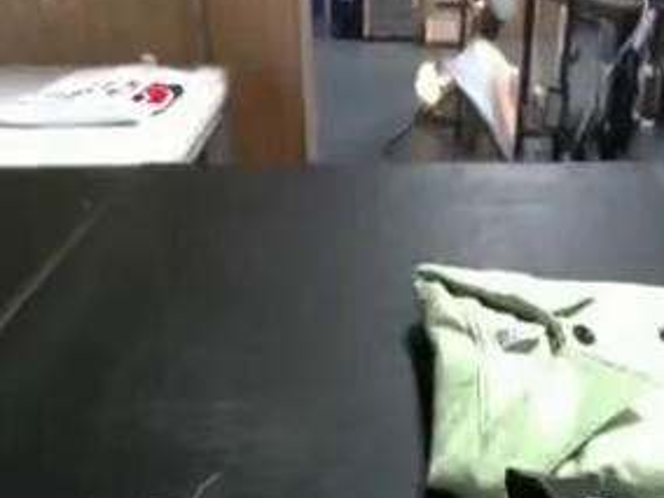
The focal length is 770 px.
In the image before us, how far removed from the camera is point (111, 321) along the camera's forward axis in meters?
0.489

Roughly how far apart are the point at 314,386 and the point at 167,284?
16.9cm

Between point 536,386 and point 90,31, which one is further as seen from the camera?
point 90,31

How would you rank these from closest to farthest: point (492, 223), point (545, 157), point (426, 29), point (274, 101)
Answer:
1. point (492, 223)
2. point (274, 101)
3. point (545, 157)
4. point (426, 29)

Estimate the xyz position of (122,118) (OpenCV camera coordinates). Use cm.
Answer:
(-25.6, -15.9, 95.7)

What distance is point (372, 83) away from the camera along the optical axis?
4992mm

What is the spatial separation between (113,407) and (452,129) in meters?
3.616

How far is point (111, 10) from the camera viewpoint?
151.2cm

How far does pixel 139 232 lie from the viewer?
0.629 metres

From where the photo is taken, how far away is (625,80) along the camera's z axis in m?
2.300

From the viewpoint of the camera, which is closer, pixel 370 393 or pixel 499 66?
pixel 370 393

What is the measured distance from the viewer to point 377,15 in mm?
6474

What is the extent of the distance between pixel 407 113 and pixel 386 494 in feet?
13.374

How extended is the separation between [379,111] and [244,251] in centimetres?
387.2

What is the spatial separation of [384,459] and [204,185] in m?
0.427

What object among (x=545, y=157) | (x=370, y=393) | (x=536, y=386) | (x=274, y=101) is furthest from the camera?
(x=545, y=157)

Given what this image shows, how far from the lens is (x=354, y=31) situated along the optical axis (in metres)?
6.679

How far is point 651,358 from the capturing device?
14.80 inches

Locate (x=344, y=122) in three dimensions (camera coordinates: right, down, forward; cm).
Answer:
(6.8, -66.0, 412.7)

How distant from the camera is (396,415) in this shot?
15.40 inches

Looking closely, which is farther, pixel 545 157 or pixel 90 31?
pixel 545 157

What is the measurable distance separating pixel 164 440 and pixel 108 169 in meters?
0.463

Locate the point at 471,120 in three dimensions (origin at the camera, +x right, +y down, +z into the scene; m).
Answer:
(0.661, -0.604, 3.698)
